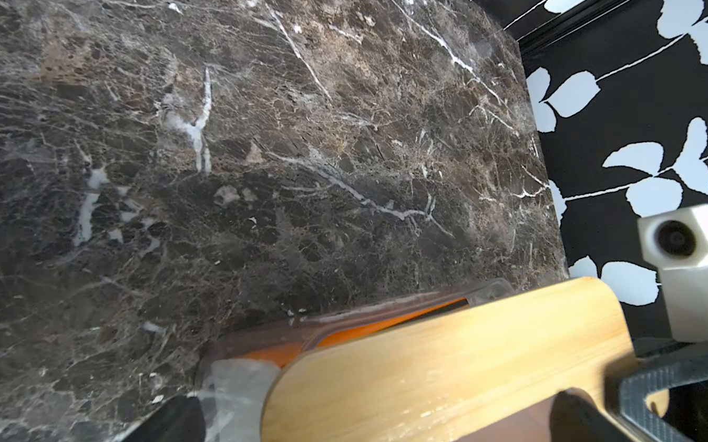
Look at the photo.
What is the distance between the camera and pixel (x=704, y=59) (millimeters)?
About 542 mm.
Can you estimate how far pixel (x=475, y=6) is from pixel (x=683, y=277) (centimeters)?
About 55.6 cm.
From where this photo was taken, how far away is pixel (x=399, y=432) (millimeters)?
About 122 mm.
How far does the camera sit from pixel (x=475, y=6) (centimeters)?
About 59.7 cm.
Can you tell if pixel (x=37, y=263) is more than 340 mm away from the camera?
Nope.
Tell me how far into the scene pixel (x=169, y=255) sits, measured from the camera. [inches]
About 8.2 in.
